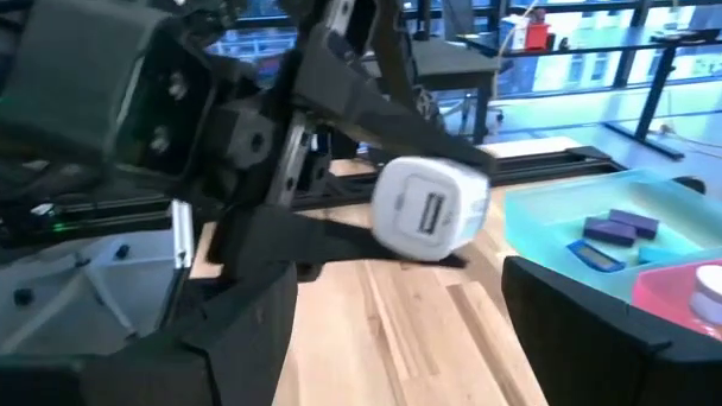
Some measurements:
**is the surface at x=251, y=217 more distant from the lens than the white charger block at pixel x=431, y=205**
Yes

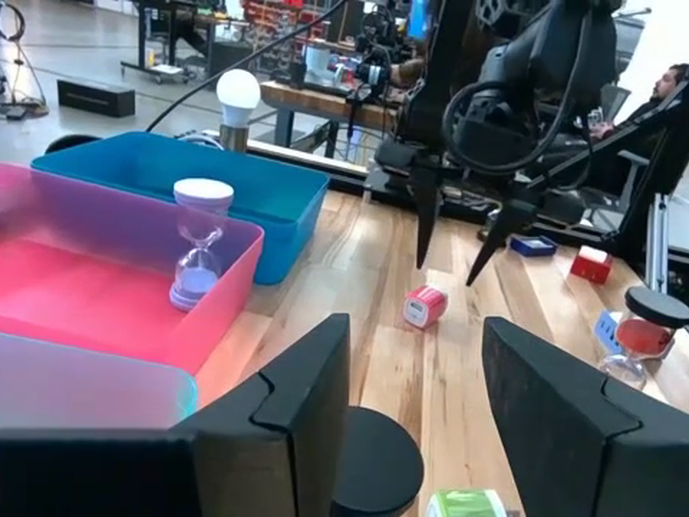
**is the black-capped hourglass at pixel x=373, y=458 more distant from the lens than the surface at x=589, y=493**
Yes

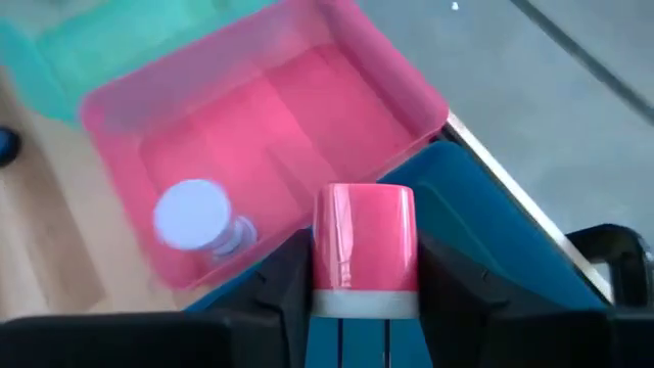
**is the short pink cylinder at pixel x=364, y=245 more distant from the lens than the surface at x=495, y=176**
No

